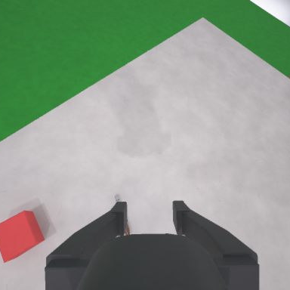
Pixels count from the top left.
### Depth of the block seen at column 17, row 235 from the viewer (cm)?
23.5 centimeters.

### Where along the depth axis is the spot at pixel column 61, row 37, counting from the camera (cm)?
174.2 centimeters.

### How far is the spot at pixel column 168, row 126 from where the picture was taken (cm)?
40.8 centimeters.

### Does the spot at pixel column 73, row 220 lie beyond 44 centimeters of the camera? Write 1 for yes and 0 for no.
0

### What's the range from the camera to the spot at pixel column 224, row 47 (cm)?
60.7 centimeters.

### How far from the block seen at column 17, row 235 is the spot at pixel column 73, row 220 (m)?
0.076 meters.

